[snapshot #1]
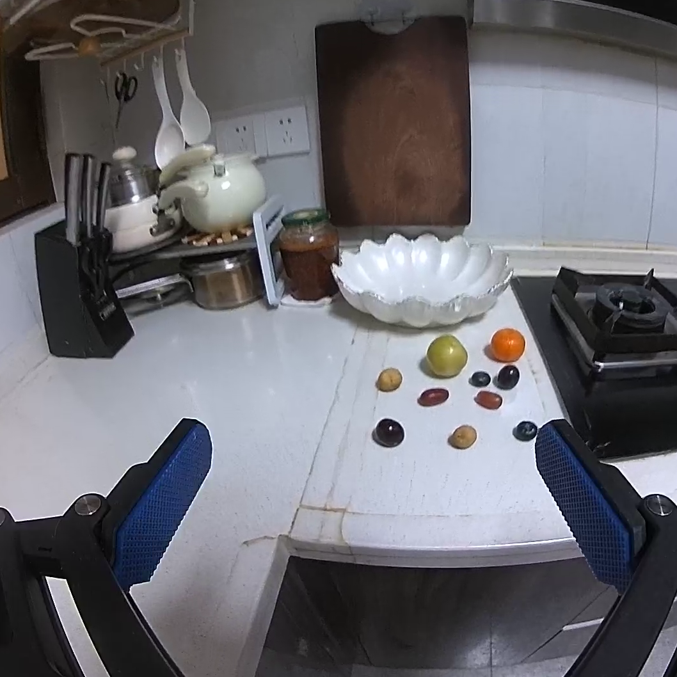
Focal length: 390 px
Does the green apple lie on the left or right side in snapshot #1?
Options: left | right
right
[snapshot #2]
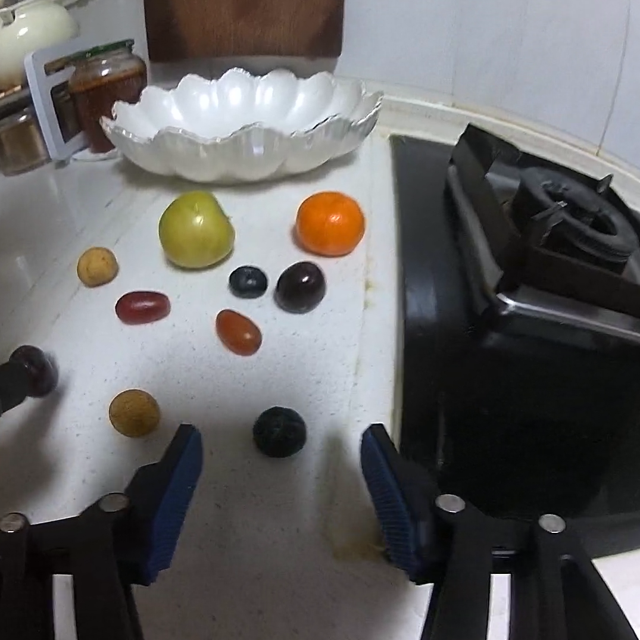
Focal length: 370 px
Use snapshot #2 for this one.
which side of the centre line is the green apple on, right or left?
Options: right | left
left
